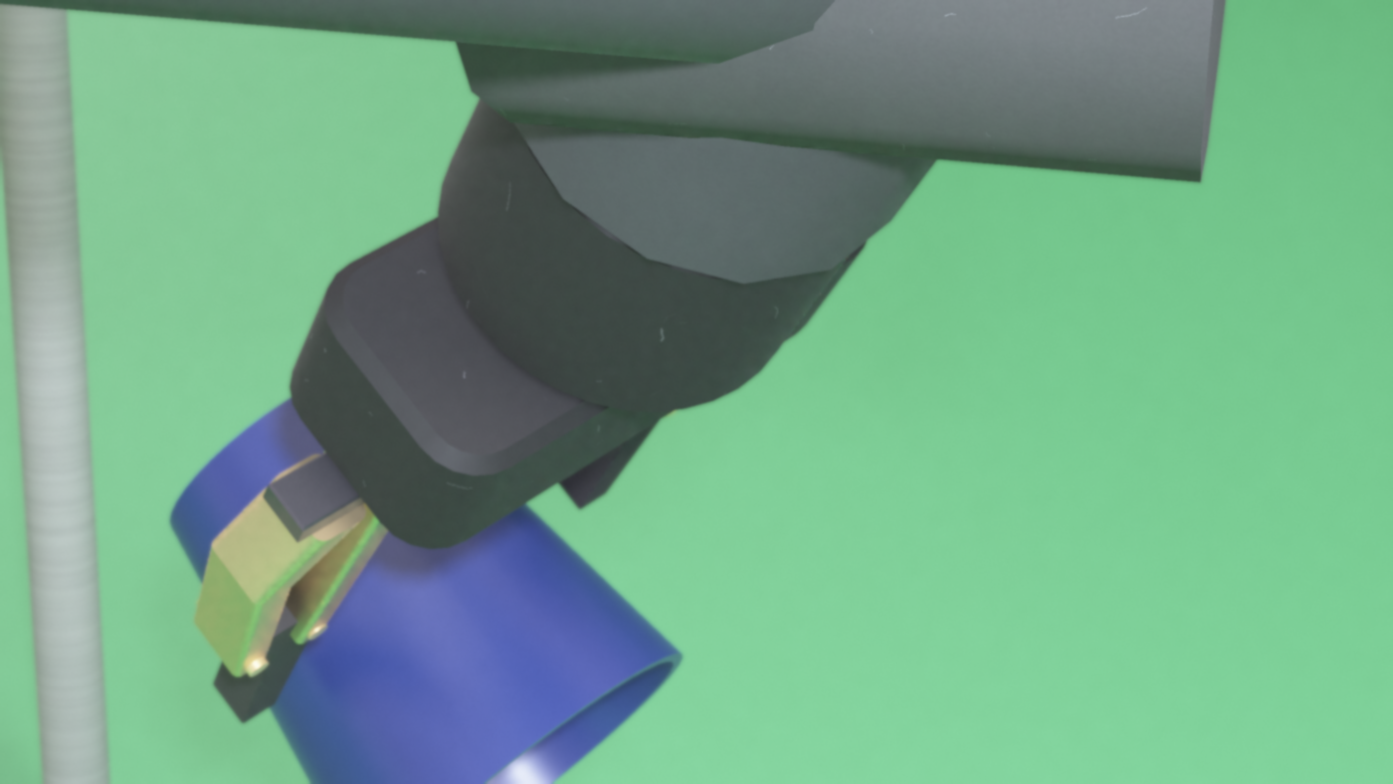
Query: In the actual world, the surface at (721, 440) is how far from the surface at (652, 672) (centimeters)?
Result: Approx. 97.1 cm
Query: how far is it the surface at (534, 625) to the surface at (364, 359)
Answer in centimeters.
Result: Approx. 13.9 cm
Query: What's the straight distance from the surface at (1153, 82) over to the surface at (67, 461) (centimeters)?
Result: Approx. 75.3 cm
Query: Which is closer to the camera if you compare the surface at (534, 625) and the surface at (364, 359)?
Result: The surface at (364, 359)
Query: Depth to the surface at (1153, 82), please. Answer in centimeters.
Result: Approx. 33.2 cm
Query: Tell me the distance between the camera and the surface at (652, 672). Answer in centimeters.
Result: Approx. 61.6 cm
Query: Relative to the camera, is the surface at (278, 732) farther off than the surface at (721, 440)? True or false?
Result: False
